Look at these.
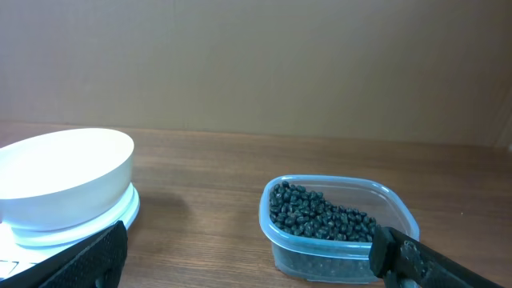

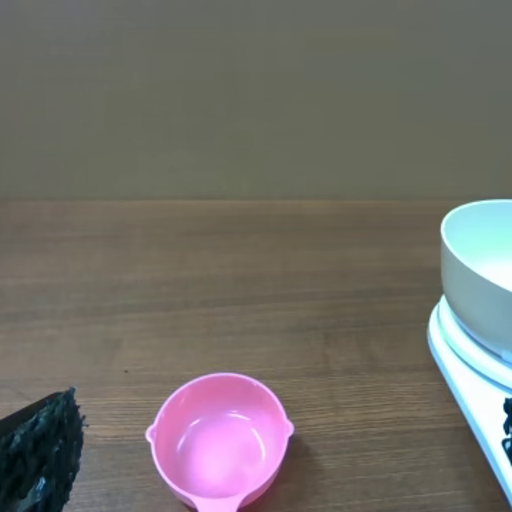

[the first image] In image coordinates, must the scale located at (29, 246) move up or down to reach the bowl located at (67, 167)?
up
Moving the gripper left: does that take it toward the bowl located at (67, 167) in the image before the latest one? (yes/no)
yes
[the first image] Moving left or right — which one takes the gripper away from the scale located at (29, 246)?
right
